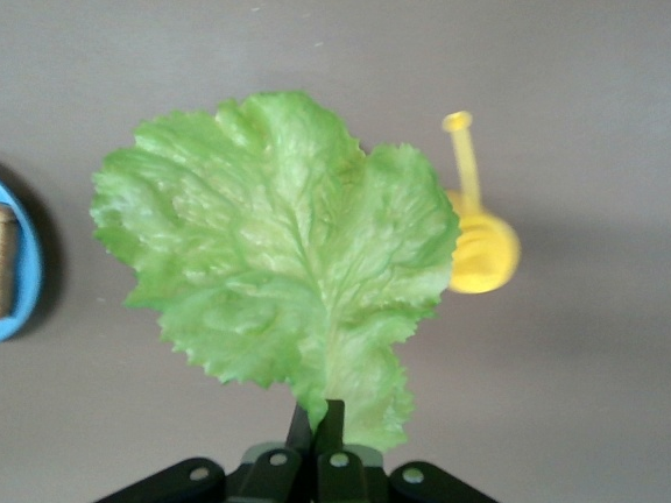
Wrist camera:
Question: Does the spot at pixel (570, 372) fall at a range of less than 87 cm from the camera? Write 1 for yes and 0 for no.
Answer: 1

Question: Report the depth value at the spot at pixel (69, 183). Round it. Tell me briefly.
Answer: From the lens, the spot at pixel (69, 183) is about 44 cm away.

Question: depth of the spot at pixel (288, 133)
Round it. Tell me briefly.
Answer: The spot at pixel (288, 133) is at a depth of 15 cm.

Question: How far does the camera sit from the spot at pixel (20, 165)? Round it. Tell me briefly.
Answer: Along the camera's viewing axis, the spot at pixel (20, 165) is 44 cm out.

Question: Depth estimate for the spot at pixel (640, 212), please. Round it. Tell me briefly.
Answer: The spot at pixel (640, 212) is at a depth of 38 cm.

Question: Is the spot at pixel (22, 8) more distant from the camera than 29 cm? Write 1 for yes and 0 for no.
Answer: 1

